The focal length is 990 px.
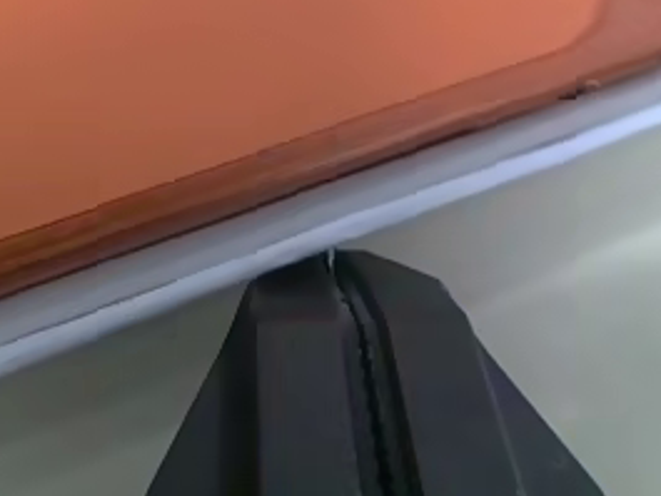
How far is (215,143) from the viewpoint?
0.088 metres

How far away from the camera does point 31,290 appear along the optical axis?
0.263 feet

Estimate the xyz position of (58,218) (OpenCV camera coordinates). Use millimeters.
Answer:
(-23, -3, 81)

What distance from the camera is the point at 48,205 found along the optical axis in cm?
8.1

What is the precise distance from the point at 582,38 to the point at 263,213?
4.3 cm

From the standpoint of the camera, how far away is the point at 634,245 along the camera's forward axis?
0.425ft

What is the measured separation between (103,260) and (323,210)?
0.067 feet

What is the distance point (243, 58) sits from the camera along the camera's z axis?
90 millimetres

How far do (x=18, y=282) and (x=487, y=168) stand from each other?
4.7cm

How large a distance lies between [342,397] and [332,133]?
3.1 cm

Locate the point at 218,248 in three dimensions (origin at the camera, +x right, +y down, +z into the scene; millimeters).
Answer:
(-10, 0, 85)

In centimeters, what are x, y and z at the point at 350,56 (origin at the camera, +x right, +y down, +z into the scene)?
(0.2, -1.9, 9.5)

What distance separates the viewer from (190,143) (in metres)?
0.087

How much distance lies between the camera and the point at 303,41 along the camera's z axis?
0.093 metres

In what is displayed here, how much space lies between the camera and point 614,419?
0.123m

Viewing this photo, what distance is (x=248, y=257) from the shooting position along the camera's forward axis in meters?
0.084

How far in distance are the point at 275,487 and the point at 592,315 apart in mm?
71

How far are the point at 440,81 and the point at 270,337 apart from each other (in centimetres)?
3.8
